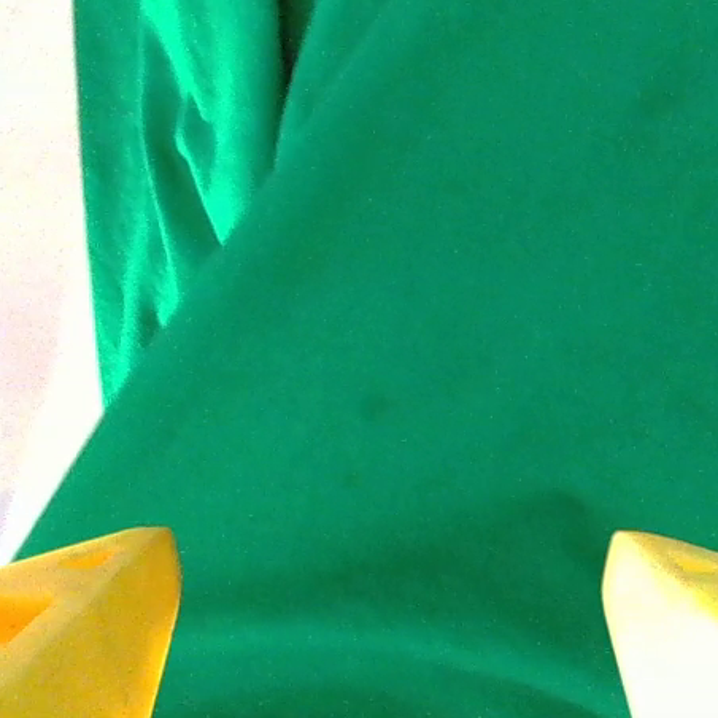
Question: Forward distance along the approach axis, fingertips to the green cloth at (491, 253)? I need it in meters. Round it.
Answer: ~0.10 m.

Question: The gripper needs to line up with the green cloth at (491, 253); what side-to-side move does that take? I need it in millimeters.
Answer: Right 29 mm.

